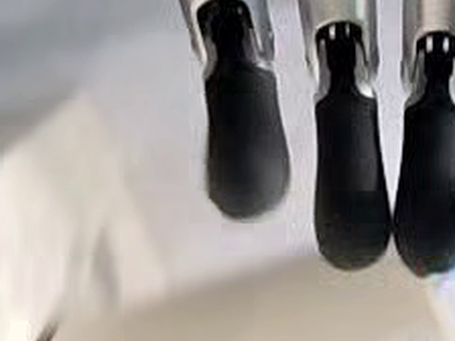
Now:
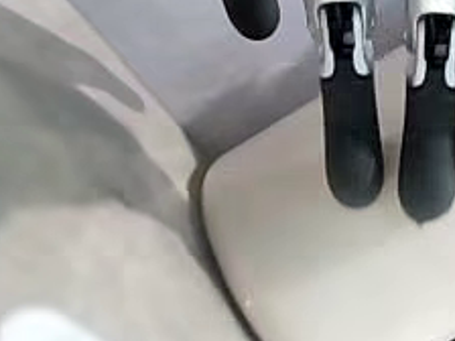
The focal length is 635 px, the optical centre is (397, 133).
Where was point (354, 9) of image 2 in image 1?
on the gripper
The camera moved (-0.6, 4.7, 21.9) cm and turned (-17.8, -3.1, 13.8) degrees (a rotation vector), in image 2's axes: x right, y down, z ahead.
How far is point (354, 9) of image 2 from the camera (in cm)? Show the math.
In image 1: it moves with the camera, so can't triangulate
Estimated depth ≈ 13.1 cm
